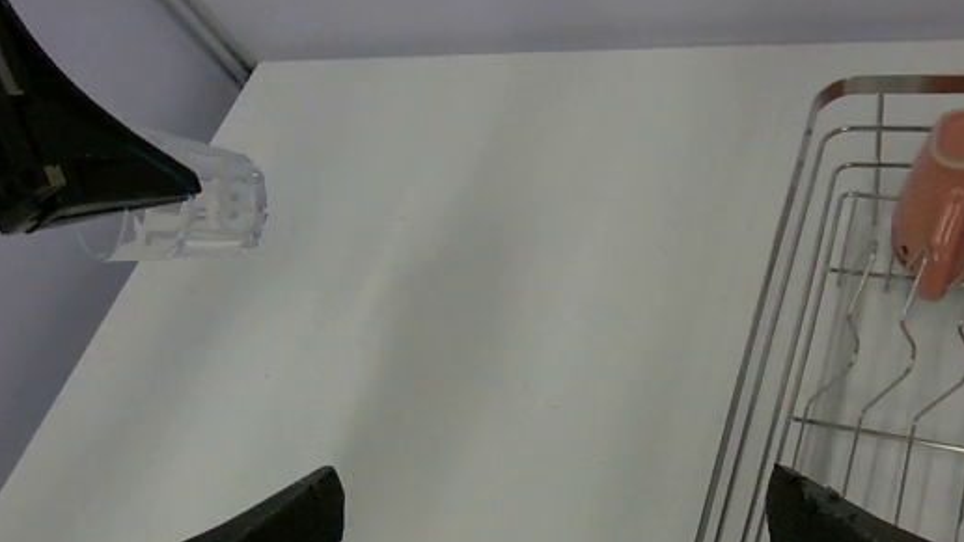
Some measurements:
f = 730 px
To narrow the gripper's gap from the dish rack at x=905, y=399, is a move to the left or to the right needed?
Right.

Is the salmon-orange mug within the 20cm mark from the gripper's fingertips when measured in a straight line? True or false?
False.

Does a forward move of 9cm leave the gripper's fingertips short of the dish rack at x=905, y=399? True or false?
True.

